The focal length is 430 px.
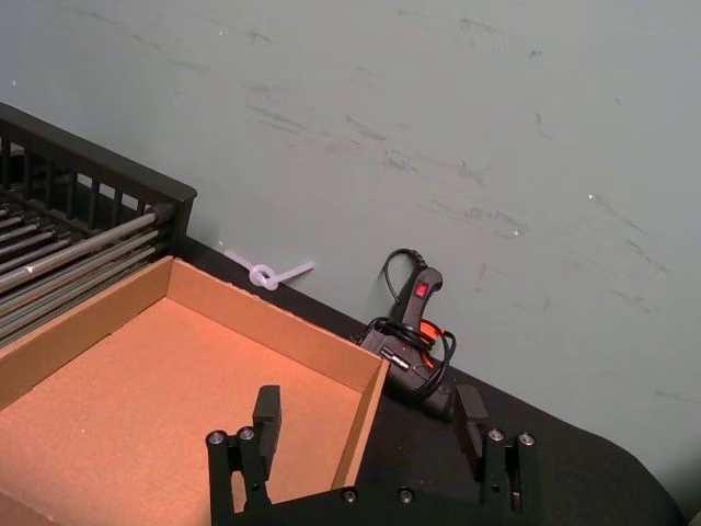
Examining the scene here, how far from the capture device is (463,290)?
0.399 metres

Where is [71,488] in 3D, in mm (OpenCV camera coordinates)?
(-144, 112, 219)

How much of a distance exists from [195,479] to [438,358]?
0.250 meters

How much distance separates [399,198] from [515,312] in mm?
148

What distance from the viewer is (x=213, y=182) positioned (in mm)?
444

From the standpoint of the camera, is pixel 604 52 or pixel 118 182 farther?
pixel 118 182

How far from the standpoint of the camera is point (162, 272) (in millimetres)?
351

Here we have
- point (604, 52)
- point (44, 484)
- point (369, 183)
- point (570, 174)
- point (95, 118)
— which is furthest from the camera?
point (95, 118)

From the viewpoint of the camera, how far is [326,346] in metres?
0.349

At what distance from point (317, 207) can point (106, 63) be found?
26.3 cm

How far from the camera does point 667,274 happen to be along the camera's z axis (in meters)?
0.339

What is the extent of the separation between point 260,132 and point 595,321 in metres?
0.347

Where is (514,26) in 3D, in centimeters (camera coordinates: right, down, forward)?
(11.8, -17.8, 31.2)

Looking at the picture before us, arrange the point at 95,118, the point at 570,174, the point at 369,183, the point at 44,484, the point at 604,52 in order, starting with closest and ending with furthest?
the point at 44,484 < the point at 604,52 < the point at 570,174 < the point at 369,183 < the point at 95,118

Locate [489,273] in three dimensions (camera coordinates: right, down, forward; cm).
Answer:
(12.1, 0.3, 38.5)

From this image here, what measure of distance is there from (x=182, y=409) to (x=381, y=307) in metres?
0.214

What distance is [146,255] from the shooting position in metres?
0.343

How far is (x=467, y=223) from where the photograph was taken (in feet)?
1.231

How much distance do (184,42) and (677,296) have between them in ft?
1.582

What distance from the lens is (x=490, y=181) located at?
0.357 meters

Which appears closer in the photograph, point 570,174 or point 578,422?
point 570,174

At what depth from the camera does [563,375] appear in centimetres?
40.0

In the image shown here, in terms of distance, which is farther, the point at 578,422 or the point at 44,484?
the point at 578,422
